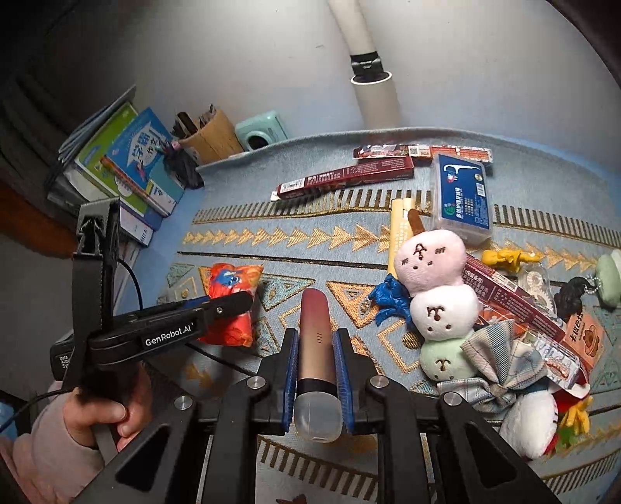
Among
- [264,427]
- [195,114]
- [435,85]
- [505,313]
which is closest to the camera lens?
[264,427]

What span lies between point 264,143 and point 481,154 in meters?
0.292

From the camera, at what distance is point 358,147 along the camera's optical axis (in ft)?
0.826

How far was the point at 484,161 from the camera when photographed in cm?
18.0

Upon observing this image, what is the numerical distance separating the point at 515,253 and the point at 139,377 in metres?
0.315

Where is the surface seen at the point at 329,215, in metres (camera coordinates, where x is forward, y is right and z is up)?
(0.257, 0.020, 0.061)

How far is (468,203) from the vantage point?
6.47 inches

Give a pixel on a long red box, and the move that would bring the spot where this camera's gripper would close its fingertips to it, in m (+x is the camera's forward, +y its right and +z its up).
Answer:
(342, 178), offset (0.106, 0.031, 0.132)

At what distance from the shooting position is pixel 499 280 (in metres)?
0.140

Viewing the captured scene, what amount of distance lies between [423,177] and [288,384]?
0.229m

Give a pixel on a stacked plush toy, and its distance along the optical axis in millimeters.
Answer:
(439, 299), 136 millimeters

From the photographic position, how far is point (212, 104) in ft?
0.966

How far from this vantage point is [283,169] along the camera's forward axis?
312mm

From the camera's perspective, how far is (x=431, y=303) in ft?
0.458

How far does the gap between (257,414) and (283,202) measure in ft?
0.878

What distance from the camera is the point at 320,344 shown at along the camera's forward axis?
0.116m

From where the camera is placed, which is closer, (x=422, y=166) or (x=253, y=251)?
(x=422, y=166)

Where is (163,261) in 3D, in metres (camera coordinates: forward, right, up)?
(0.365, -0.259, 0.017)

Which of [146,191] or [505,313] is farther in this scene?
[146,191]
